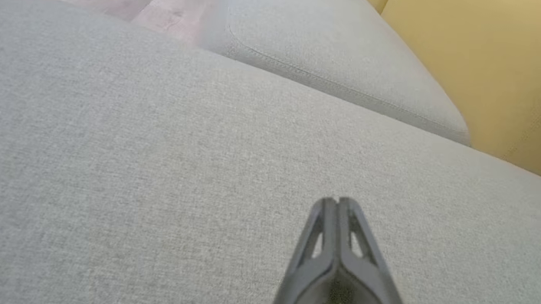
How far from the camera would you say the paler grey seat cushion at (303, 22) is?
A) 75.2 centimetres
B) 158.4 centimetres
A) 75.2 centimetres
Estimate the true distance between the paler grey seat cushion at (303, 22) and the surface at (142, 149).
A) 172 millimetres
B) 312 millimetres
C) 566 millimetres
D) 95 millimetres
C) 566 millimetres
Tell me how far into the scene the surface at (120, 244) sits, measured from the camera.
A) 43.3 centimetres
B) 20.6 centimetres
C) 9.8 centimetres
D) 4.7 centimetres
B) 20.6 centimetres
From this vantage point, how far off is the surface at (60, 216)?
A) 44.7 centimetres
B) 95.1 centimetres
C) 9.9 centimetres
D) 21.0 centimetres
D) 21.0 centimetres
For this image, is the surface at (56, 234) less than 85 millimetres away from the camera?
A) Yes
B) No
B) No
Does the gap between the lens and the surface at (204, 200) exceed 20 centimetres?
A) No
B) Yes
B) Yes
